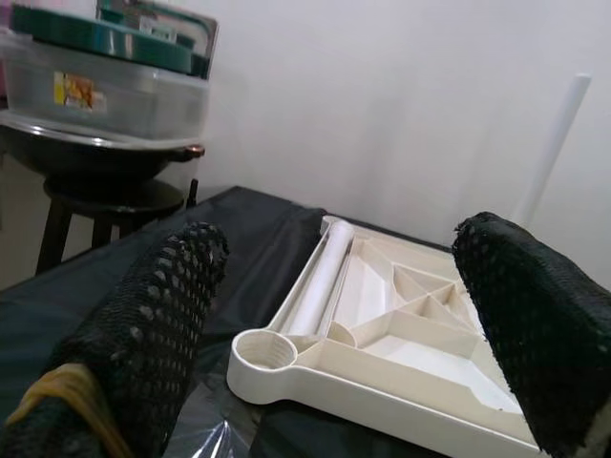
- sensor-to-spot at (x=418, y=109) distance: 85.6cm
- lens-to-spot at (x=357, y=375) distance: 30.7cm
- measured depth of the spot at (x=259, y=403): 27.6cm
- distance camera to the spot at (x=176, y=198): 83.9cm
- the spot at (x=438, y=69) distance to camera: 83.7cm
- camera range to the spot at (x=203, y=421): 25.3cm
